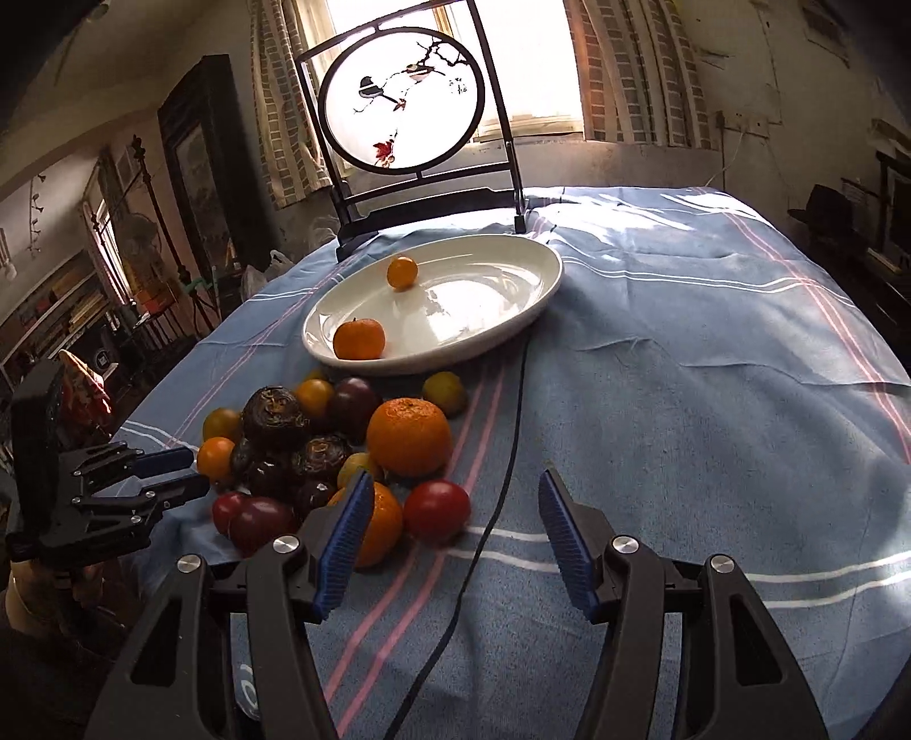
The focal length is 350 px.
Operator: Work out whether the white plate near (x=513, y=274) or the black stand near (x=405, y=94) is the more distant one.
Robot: black stand
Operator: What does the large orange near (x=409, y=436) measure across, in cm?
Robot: 4.7
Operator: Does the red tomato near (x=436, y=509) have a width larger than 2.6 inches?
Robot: no
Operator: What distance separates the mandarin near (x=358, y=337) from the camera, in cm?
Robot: 26.7
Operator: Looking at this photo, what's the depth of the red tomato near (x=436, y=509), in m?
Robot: 0.150
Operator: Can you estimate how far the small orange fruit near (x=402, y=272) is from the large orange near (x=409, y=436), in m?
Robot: 0.262
